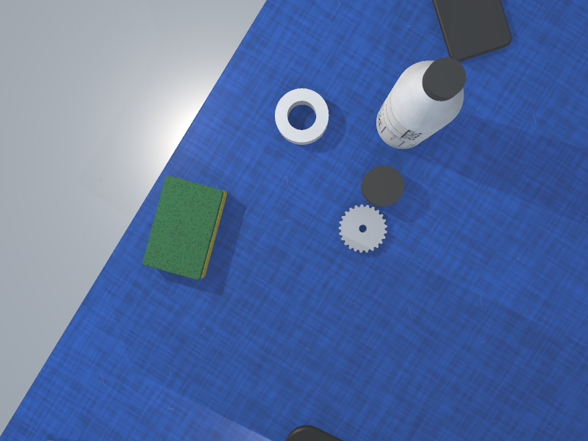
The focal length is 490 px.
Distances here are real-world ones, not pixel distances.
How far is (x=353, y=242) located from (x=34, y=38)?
1276mm

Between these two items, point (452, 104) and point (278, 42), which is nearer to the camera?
point (452, 104)

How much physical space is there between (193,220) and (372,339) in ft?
0.789

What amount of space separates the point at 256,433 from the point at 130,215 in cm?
95.1

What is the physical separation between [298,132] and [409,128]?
5.46 inches

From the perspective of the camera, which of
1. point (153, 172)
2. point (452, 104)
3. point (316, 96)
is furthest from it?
point (153, 172)

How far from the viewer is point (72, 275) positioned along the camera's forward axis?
1390mm

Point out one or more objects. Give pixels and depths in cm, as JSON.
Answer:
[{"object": "sponge", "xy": [184, 228], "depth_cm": 53.8}, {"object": "cap", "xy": [382, 186], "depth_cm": 52.7}, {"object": "gear", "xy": [371, 230], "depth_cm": 54.7}]

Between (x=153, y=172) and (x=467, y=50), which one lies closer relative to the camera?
(x=467, y=50)

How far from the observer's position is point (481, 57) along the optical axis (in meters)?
0.547

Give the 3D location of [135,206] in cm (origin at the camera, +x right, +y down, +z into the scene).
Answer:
(-44.4, -4.0, 137.9)

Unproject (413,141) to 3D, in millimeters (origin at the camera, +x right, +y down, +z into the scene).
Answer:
(120, -79, 494)

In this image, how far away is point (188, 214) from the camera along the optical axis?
537mm

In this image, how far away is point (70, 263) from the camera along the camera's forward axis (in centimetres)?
138.9

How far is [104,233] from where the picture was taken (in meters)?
1.384

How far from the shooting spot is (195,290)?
565mm

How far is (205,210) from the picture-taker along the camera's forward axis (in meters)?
0.536

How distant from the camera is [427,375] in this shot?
1.819 ft
